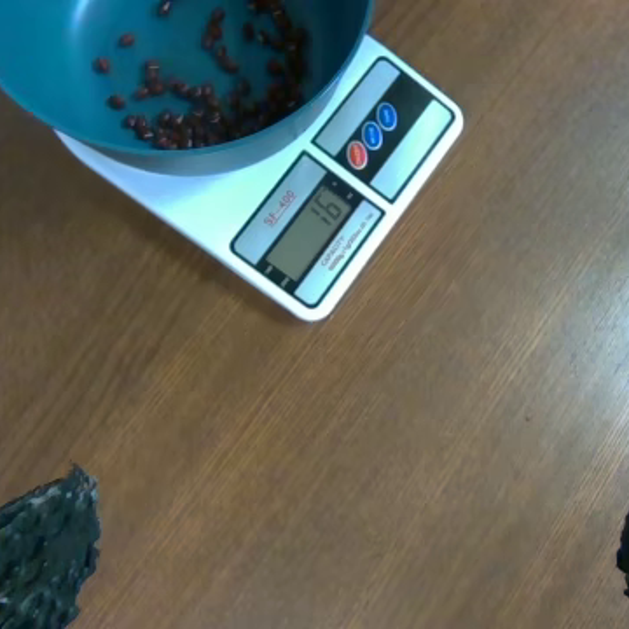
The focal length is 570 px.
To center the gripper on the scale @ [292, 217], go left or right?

left

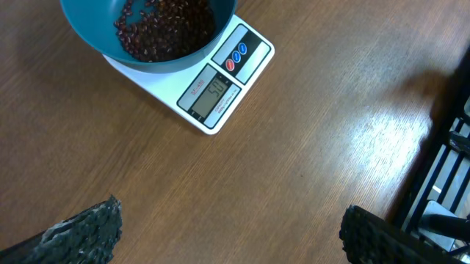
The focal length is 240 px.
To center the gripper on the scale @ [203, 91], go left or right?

left

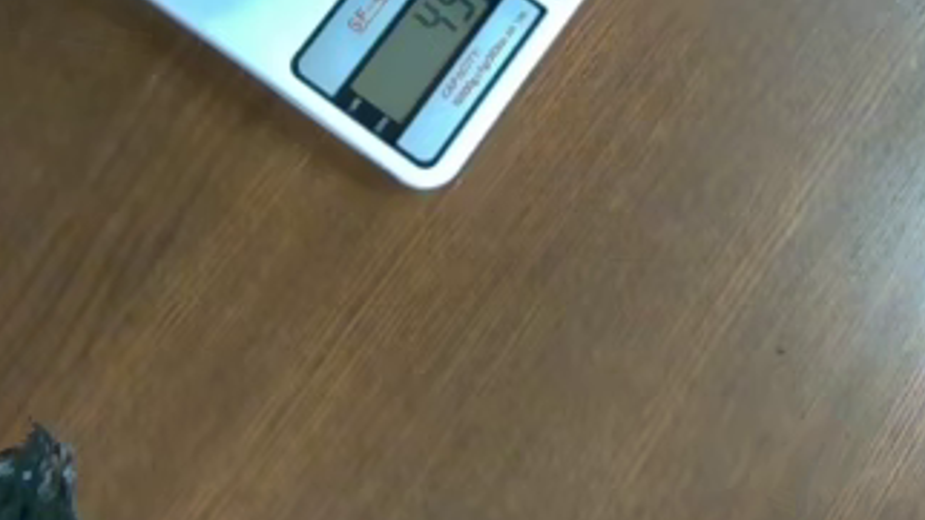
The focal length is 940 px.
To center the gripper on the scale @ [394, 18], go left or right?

left

